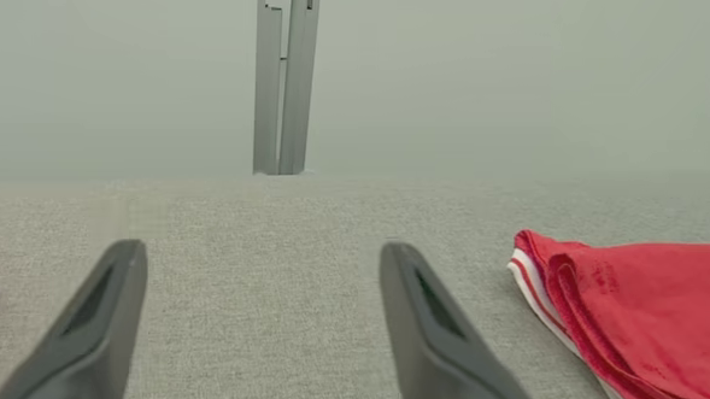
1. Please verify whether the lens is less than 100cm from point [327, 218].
yes
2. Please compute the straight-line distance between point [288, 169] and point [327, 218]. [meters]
0.420m
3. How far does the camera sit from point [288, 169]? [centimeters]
85.4cm
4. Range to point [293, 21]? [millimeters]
778mm
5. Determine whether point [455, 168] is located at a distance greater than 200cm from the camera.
no
